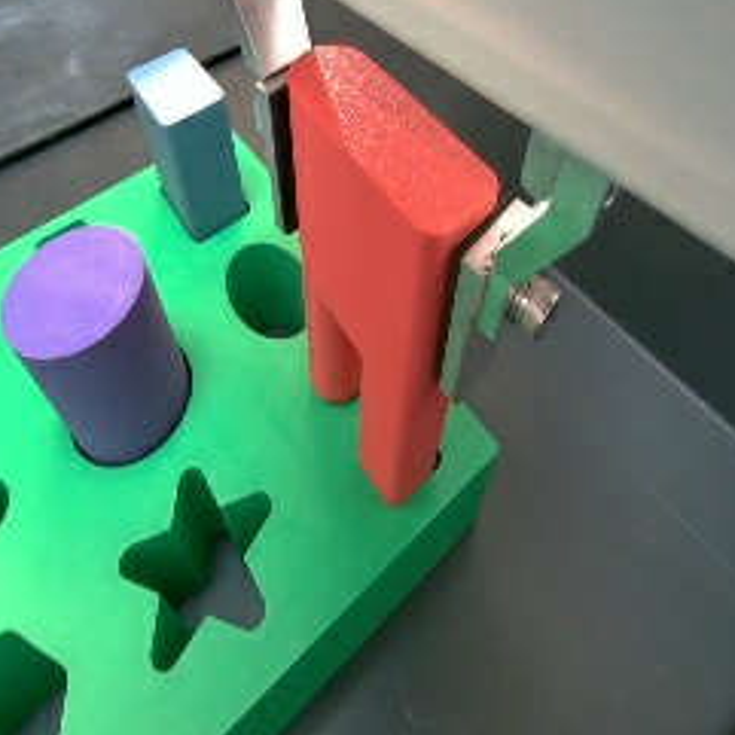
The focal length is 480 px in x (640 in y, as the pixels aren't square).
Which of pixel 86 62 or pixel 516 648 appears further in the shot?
pixel 86 62

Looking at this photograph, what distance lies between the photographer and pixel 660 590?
21.3 cm

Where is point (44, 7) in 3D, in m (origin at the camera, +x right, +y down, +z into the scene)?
(-0.261, -0.218, 0.375)

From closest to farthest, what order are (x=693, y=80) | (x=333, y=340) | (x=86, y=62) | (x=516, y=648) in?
(x=693, y=80) → (x=333, y=340) → (x=516, y=648) → (x=86, y=62)

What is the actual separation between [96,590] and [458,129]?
11.80 inches

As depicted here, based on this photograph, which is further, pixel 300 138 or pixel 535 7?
pixel 300 138

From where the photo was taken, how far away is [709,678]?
0.645 feet

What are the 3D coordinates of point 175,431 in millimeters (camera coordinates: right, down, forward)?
(-80, 20, 194)

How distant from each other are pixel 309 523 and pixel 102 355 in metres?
0.084

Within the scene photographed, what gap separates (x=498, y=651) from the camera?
202 mm

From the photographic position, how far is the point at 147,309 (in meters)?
0.168

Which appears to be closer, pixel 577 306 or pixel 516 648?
pixel 516 648

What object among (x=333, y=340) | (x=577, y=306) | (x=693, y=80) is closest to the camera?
(x=693, y=80)

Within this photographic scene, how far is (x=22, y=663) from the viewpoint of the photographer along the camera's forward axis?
0.171 m

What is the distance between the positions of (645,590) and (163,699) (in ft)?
0.655

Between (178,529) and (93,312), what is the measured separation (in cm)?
6.9

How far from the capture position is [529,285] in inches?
4.25

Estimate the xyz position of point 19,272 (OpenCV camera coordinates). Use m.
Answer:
(-0.126, -0.026, 0.167)

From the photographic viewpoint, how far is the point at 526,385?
26.5 cm

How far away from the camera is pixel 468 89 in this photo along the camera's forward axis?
32.1 cm

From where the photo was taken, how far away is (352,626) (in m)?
0.177

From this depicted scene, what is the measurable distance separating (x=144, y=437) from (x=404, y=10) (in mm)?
155

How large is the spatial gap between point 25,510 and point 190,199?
0.127 m
